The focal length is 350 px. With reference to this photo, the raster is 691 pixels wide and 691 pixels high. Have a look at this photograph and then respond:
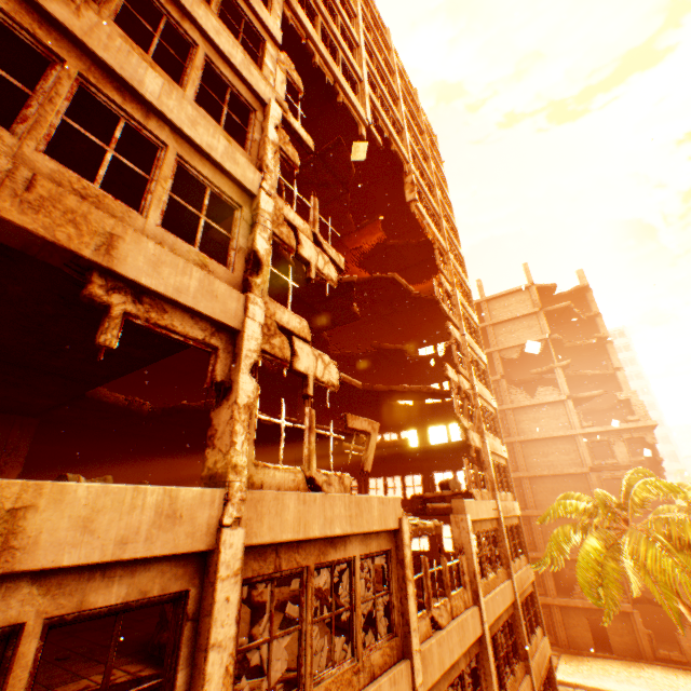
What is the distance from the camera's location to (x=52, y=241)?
3.63m

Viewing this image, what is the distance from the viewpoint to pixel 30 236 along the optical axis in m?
3.56

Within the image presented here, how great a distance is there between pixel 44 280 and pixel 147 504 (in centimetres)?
334

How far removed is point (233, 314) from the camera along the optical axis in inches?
215

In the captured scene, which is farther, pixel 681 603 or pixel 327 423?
pixel 327 423

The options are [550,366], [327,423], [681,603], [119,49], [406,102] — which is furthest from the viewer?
[550,366]

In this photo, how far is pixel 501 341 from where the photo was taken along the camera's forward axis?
36594 millimetres

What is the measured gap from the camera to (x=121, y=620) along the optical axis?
3.42 meters

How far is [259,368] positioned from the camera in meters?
15.5

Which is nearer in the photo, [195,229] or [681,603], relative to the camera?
[195,229]

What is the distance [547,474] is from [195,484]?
28211 millimetres

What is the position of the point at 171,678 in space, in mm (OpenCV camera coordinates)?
(-1828, 3491, 3621)

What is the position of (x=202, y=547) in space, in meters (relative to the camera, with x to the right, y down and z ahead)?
(-1.69, 2.39, 4.07)

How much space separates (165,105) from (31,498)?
566 cm

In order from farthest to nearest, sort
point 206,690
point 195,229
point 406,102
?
point 406,102
point 195,229
point 206,690

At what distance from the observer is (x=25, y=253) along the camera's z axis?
416 cm

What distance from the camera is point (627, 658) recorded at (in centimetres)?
2381

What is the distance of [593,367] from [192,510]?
46575 millimetres

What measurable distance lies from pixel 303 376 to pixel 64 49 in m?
5.76

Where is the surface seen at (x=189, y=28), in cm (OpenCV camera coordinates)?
(-299, -608, 662)

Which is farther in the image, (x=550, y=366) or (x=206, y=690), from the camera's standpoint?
(x=550, y=366)

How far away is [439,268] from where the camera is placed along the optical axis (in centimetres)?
1972

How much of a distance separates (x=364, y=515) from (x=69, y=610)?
492 cm
